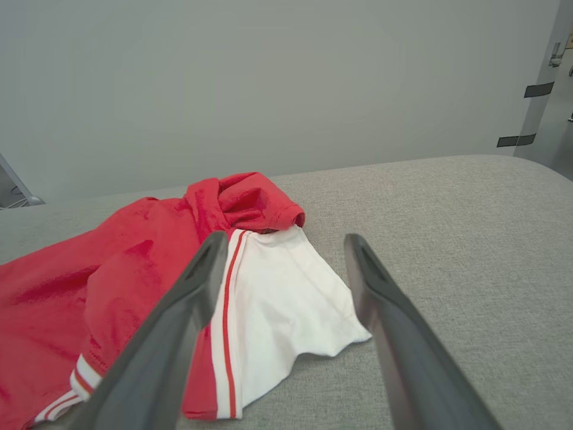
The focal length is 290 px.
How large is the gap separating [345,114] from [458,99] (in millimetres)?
198

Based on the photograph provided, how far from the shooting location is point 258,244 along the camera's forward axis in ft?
0.901

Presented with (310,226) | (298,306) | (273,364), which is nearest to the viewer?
(273,364)

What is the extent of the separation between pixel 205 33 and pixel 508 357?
581 mm

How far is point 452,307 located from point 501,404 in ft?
0.211

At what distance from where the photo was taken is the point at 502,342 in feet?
0.630

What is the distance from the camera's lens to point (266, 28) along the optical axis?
1.577 feet

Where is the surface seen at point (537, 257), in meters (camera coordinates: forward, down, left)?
(0.247, 0.035, -0.211)

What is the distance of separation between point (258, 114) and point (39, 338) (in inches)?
19.01

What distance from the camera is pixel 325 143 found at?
0.600m

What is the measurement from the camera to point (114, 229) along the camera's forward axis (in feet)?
0.941

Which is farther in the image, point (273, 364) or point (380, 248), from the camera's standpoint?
point (380, 248)

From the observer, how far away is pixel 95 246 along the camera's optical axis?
0.273m

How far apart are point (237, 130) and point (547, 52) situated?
0.548 metres

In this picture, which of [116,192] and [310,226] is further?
[116,192]

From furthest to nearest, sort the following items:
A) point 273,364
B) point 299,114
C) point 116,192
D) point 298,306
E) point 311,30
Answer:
point 116,192
point 299,114
point 311,30
point 298,306
point 273,364

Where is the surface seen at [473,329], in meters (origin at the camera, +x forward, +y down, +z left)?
(0.201, 0.078, -0.128)

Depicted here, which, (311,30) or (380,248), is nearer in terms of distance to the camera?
(380,248)

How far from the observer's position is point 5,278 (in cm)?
26.8

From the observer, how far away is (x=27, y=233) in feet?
1.233

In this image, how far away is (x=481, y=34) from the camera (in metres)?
0.461

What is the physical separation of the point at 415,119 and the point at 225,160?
0.394 metres

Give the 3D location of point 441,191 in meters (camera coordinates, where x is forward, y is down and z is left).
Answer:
(0.337, -0.027, -0.177)
